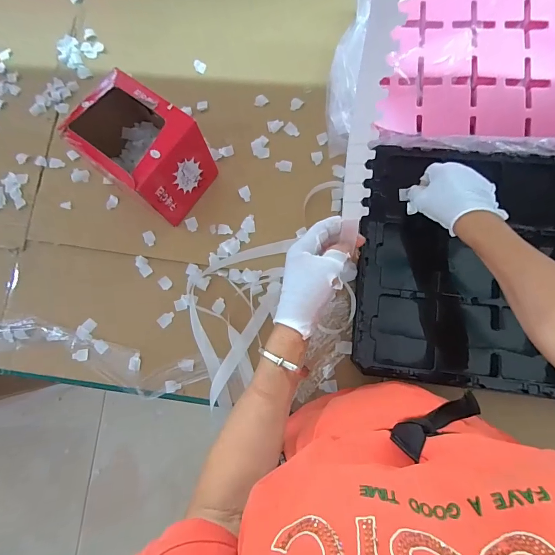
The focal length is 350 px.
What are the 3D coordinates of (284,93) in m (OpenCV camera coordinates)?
(0.013, -0.321, 0.610)

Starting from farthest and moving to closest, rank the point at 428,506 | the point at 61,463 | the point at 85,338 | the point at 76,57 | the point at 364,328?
the point at 61,463
the point at 76,57
the point at 85,338
the point at 364,328
the point at 428,506

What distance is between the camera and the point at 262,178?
23.55 inches

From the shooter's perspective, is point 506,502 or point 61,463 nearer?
point 506,502

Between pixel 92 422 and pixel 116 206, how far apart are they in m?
1.209

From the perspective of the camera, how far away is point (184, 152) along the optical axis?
482 millimetres

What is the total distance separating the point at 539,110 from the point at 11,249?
2.920ft

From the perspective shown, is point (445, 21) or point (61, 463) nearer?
point (445, 21)

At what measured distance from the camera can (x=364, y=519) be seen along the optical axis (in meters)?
0.193

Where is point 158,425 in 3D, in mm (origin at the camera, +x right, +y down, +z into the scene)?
(-454, 564, 1332)

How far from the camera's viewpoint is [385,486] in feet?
0.699

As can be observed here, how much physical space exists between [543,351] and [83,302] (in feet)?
2.076

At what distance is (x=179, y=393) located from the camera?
0.552m

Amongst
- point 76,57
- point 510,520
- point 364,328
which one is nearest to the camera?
point 510,520

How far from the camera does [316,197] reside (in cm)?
55.1

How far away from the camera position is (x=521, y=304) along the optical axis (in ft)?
1.135

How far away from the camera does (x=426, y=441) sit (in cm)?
28.8

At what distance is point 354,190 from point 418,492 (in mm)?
284

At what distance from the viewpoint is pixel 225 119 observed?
61.4 centimetres

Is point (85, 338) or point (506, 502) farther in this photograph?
point (85, 338)

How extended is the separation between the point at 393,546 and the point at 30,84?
85.6 centimetres

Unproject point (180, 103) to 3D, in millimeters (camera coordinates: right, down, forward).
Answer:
(-170, -306, 612)

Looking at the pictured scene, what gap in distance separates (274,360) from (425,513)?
0.633ft
